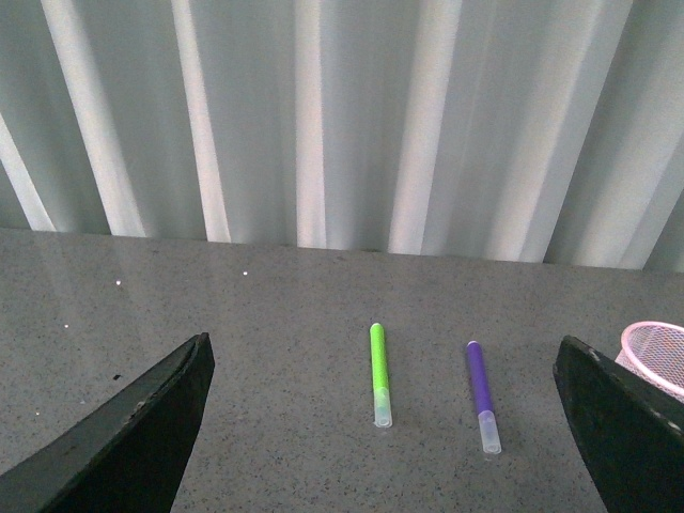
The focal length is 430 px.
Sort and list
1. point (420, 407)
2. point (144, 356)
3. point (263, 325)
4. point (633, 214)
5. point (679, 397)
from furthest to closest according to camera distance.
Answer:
1. point (633, 214)
2. point (263, 325)
3. point (144, 356)
4. point (420, 407)
5. point (679, 397)

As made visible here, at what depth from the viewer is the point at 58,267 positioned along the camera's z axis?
610 millimetres

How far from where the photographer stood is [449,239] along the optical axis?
691 millimetres

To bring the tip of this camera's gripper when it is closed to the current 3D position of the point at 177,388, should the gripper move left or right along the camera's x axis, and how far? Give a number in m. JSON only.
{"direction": "left", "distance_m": 0.040}

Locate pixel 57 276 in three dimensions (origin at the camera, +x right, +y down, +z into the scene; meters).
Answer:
(-0.398, 0.019, 0.591)

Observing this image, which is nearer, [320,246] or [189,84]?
[189,84]

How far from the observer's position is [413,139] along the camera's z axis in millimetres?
579

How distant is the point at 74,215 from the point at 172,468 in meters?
0.776

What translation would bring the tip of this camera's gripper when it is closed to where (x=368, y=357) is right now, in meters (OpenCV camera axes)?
(0.021, 0.085, 0.378)

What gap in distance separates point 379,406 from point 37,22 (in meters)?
0.648

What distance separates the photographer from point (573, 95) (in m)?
0.527

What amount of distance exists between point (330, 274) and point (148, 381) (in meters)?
0.548

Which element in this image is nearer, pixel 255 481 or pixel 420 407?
pixel 255 481

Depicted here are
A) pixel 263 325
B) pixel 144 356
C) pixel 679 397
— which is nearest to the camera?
pixel 679 397

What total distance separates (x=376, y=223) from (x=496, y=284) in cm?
20.6

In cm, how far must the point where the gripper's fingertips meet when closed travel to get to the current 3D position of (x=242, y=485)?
30.4

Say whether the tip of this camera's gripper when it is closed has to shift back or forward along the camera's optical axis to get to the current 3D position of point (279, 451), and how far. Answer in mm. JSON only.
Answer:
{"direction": "forward", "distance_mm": 271}

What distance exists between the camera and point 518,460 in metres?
0.375

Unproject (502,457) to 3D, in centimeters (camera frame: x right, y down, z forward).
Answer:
(14.3, 17.4, 37.6)

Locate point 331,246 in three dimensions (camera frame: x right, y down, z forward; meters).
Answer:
(-0.015, -0.026, 0.677)

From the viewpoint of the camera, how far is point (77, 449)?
63 millimetres

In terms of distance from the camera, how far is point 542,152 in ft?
1.901

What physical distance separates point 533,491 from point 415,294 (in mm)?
287

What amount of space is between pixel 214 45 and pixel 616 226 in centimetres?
62.3

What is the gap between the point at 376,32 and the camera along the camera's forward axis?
531 millimetres

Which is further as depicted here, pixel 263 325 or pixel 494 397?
pixel 263 325

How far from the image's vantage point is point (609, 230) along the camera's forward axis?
0.646 metres
